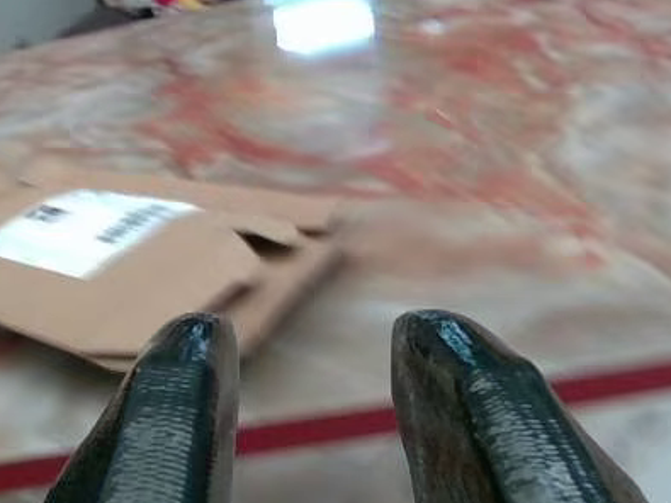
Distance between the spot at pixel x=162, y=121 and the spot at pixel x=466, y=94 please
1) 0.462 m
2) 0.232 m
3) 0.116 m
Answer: 2
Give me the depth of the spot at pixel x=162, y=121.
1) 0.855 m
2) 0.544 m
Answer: 2
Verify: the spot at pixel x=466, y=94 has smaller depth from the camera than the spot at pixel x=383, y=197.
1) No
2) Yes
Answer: 1
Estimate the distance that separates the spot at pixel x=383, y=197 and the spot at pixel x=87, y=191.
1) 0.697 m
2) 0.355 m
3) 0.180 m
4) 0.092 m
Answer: 3
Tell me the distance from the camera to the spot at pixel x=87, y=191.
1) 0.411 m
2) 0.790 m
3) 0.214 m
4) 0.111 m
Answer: 1
